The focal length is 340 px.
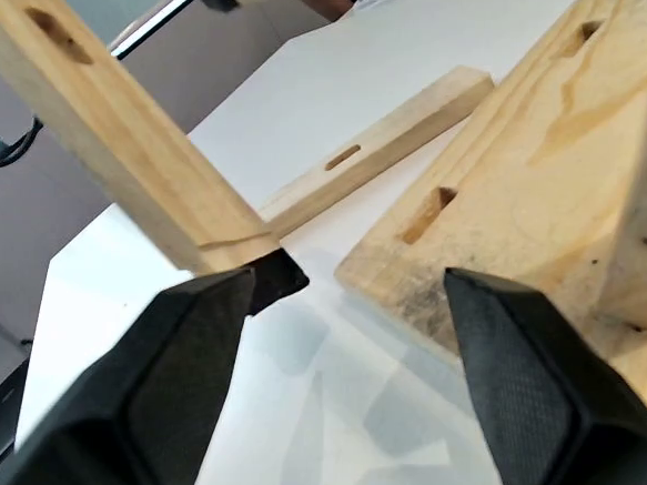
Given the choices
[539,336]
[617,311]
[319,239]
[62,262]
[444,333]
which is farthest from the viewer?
[62,262]

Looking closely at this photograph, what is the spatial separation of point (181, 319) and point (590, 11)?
0.280 m

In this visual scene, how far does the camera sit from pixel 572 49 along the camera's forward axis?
19.4 cm

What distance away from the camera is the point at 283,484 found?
0.136 metres

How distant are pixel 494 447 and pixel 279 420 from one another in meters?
0.115

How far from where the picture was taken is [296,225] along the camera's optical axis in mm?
267

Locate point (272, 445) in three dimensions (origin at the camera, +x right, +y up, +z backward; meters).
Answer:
(-0.024, -0.094, -0.151)

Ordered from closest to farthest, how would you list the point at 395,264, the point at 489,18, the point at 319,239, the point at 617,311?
1. the point at 617,311
2. the point at 395,264
3. the point at 319,239
4. the point at 489,18

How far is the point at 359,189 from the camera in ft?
0.849

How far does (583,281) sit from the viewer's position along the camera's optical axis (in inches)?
3.89

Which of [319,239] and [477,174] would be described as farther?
[319,239]

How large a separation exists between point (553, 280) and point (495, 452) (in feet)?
0.204

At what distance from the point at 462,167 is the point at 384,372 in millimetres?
110

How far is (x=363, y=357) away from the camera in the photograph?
0.157 meters

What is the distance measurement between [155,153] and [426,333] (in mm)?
130

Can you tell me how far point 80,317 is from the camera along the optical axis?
0.387 metres

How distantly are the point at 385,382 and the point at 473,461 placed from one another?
44 millimetres

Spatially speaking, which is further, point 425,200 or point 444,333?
point 425,200

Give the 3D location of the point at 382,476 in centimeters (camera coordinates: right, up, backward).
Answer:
(2.2, -8.7, -11.8)

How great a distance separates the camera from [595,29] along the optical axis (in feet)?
0.639

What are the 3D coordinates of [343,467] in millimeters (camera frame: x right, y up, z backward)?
(8, -89, -128)

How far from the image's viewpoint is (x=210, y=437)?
0.076 metres

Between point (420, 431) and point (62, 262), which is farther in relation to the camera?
point (62, 262)
